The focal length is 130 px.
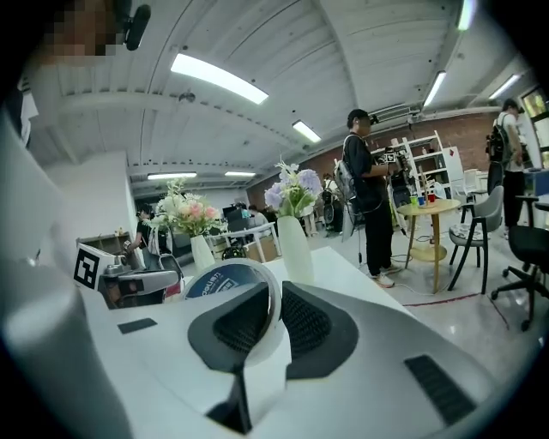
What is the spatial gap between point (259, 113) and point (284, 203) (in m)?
2.685

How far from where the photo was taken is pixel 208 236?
12.246 ft

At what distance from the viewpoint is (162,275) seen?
6.46 inches

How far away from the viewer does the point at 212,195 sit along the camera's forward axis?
462.5cm

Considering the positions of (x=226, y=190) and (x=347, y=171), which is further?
(x=226, y=190)

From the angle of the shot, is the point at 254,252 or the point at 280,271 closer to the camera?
the point at 280,271

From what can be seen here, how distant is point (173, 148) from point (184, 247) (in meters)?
3.494

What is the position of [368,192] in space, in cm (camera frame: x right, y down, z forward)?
(76.0, -21.9, 92.1)

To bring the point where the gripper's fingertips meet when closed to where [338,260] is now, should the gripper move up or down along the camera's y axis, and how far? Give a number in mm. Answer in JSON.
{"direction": "down", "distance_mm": 95}

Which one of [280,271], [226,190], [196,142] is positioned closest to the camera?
[280,271]

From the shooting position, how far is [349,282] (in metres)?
0.292

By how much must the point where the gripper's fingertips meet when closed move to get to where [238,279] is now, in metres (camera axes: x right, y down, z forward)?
(-0.031, 0.009, 0.018)

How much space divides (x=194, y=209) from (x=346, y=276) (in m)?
0.503

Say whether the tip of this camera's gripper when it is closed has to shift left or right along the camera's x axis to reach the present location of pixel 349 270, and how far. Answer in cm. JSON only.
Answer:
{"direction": "right", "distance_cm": 22.8}

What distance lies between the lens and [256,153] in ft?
12.223

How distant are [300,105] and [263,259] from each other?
309.2 cm

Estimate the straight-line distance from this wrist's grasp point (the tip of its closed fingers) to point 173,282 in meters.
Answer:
0.198

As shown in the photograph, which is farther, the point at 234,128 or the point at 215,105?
the point at 234,128

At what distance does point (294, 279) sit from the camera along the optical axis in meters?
0.316

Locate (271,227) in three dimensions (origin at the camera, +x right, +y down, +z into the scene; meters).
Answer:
(-0.086, 0.179, 2.727)

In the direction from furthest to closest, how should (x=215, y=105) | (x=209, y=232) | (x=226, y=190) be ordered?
(x=226, y=190) → (x=209, y=232) → (x=215, y=105)

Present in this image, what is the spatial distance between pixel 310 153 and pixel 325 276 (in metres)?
4.534

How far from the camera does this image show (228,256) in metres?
2.554

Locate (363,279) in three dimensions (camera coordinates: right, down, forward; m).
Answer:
(0.226, 0.157, 0.280)

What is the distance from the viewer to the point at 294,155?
443.8 cm

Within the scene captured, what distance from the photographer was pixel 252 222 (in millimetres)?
2611

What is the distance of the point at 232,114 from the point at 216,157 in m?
1.593
